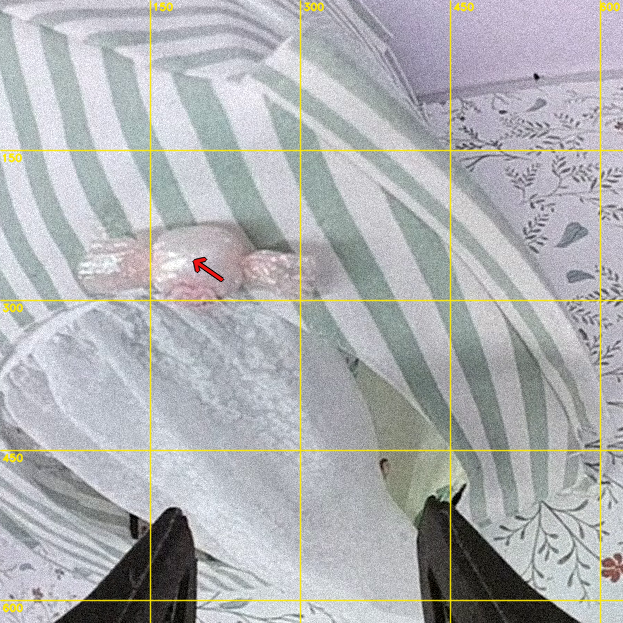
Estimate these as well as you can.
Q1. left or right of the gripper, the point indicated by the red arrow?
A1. left

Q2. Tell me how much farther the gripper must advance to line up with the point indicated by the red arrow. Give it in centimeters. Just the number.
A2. 2.9

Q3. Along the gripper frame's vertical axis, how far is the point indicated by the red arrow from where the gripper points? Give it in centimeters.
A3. 5.0 up

